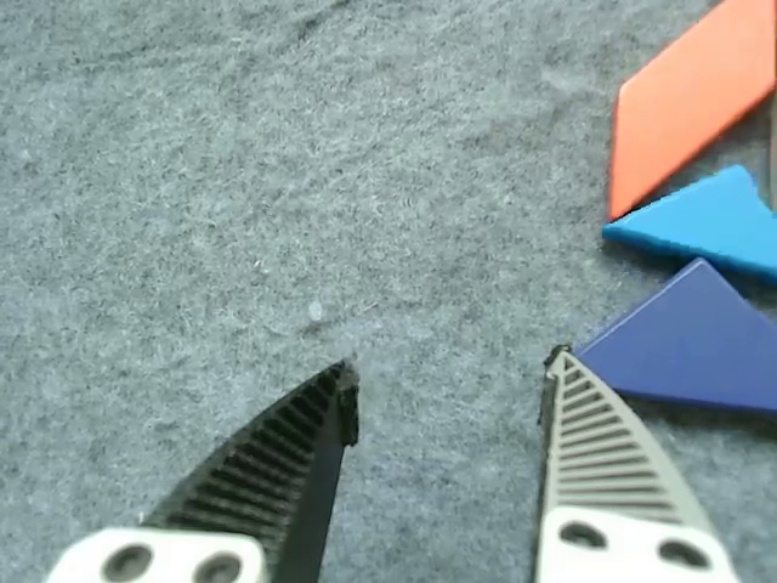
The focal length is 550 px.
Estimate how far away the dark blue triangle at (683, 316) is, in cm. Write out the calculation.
Real size ≈ 3.2 cm
Edge pixels: (673, 400), (690, 263)
Size in the image = √((690 − 673)² + (400 − 263)²) = 138 px
Depth = focal length × real size / size in the image = 550 × 3.2 / 138 = 12.8 cm
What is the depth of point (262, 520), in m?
0.084
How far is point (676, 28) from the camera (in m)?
0.147
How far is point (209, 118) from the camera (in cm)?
18.2
